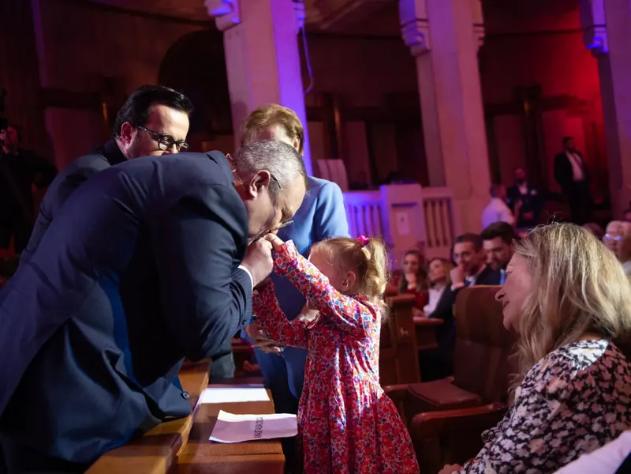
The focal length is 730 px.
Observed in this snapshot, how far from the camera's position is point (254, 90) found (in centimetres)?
705

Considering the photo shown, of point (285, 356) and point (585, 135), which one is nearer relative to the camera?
point (285, 356)

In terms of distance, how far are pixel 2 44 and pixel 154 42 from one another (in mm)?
2447

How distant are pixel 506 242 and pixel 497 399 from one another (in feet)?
6.78

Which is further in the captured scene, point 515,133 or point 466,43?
point 515,133

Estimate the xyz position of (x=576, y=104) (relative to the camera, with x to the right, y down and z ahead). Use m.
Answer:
(4.66, -2.36, 13.09)

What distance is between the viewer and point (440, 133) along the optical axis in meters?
8.80

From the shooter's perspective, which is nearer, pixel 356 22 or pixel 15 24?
pixel 15 24

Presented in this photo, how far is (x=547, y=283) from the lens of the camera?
5.19 ft

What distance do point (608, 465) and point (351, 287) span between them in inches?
43.9

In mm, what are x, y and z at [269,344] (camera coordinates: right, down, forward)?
(-141, 327, 2242)

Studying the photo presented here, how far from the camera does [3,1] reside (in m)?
8.27

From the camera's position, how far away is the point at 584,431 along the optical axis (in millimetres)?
1396

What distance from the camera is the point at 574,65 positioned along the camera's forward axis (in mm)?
13289

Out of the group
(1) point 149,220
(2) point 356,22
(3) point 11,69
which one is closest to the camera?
(1) point 149,220

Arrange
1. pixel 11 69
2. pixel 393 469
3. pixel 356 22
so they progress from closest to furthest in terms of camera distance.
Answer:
pixel 393 469 < pixel 11 69 < pixel 356 22

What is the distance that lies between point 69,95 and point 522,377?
8.28 m

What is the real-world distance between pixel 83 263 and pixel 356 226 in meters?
6.71

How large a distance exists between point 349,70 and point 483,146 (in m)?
4.13

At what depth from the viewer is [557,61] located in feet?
43.4

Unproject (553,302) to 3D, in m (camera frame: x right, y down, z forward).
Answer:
(0.51, 0.14, 1.57)

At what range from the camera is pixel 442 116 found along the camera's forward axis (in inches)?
346

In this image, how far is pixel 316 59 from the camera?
12023mm
